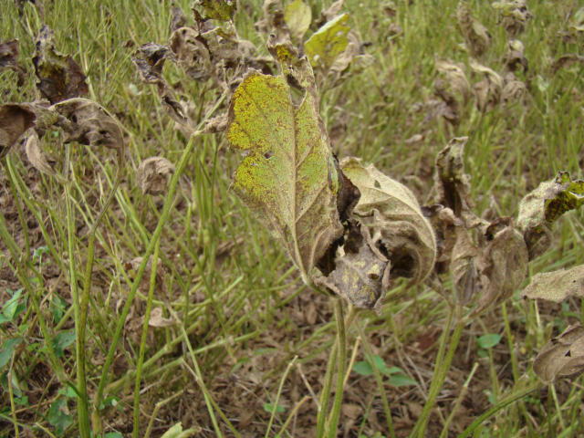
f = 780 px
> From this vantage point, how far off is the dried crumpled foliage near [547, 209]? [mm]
374 millimeters.
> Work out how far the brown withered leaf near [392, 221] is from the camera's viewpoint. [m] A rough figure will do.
0.38 meters.
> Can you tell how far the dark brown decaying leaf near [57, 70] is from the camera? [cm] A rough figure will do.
40 centimeters.
